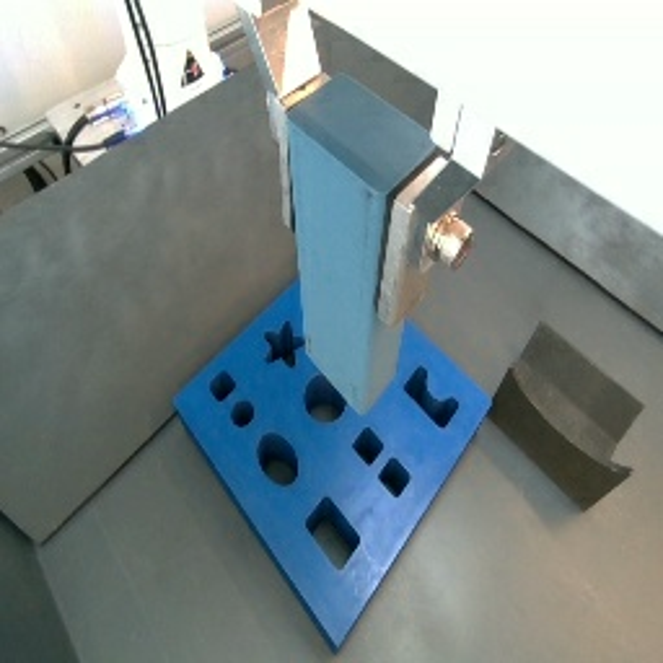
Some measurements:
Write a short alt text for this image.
Gripper holding a rectangular block over a blue shape-hole board
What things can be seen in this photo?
A gripper holding a blue-grey block, a blue board with shaped holes, a dark block with a curved cutout, grey panels, and some cables and white equipment in the background.
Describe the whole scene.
A metal gripper holds a tall blue-grey rectangular block above a blue board with holes of various shapes, including a star, circles and squares. The board lies on a grey surface, with a dark block that has a curved cutout to its right. White equipment and cables are visible in the upper left.
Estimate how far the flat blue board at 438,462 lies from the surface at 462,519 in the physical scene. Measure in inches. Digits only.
2.4
